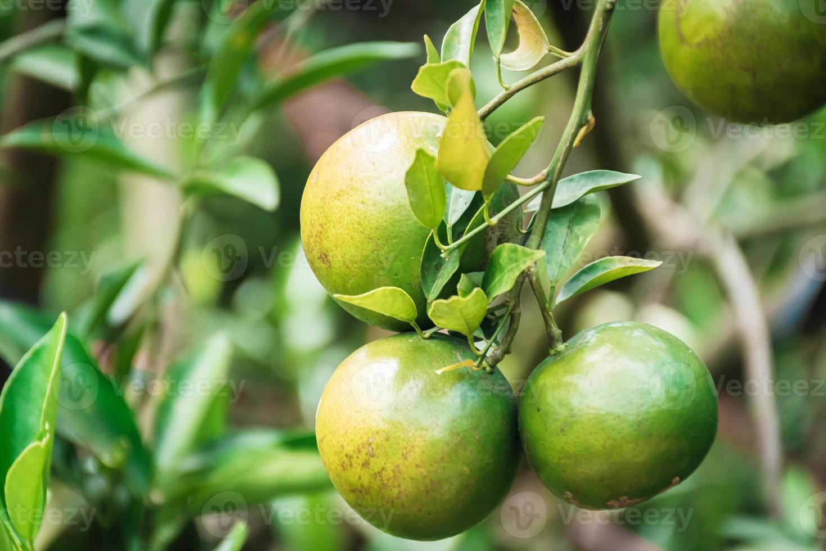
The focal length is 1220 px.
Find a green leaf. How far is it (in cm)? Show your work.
Pixel: (334, 67)
Edge pixels: (253, 102), (416, 44)
Size in pixels = √((416 − 253)² + (102 − 44)²) = 173 px
Actual size ≈ 8.0 cm
Depth = focal length × actual size ÷ size in pixels = 1220 × 8.0 ÷ 173 = 56.4 cm
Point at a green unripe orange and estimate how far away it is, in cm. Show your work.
Pixel: (378, 213)
Edge pixels: (367, 320), (390, 114)
Size in pixels = √((390 − 367)² + (320 − 114)²) = 207 px
Actual size ≈ 6.6 cm
Depth = focal length × actual size ÷ size in pixels = 1220 × 6.6 ÷ 207 = 38.9 cm
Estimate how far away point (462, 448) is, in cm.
37.7
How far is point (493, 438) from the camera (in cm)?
38.3
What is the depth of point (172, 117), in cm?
81.8
